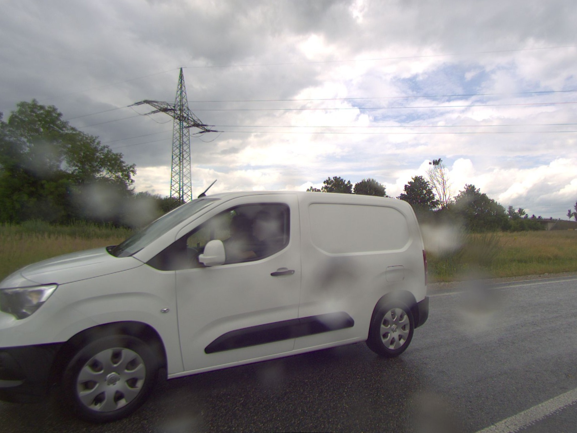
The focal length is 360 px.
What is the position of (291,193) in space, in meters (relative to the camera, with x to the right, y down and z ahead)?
(0.04, -0.25, 3.99)

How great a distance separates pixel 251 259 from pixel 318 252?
765 mm

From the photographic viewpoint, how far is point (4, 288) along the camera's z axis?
789 cm

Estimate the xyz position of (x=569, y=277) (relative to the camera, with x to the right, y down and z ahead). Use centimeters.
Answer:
(806, 168, 979)

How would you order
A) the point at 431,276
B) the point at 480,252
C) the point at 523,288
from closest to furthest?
the point at 431,276
the point at 523,288
the point at 480,252

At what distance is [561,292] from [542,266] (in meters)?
5.60

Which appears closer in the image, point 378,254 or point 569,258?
point 378,254

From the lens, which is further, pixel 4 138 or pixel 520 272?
pixel 4 138

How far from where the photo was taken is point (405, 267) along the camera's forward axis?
3.94 m

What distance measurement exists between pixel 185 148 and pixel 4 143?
946 inches

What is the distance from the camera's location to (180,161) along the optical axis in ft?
179

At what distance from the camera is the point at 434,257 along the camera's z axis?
420 cm

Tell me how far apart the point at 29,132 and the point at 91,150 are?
18.8ft

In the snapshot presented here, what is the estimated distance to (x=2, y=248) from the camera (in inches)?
389

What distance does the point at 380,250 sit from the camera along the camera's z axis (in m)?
3.82

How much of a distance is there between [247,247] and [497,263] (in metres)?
13.6

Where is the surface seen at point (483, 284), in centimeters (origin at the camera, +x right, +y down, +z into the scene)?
(465, 156, 823)

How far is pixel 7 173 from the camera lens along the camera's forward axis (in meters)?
34.6

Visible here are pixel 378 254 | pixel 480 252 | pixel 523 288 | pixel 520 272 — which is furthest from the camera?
pixel 480 252

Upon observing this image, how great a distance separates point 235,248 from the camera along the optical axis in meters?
3.18

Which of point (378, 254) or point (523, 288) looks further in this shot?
point (523, 288)

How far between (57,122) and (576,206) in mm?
72989

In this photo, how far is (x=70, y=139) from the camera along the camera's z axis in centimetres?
4004
